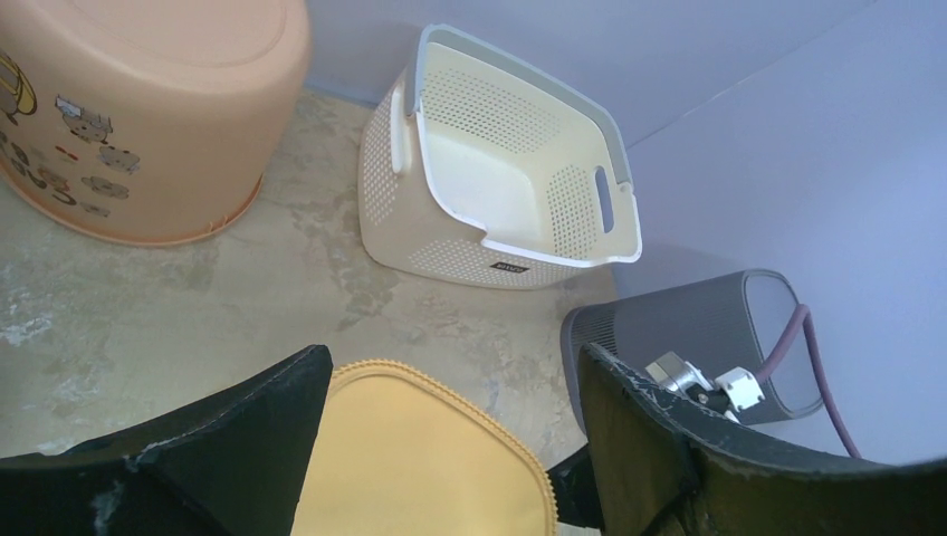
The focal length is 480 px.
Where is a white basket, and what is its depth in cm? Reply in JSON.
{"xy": [498, 207], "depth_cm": 81.3}
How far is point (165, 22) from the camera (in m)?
0.317
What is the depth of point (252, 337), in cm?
52.4
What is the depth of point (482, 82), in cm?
67.8
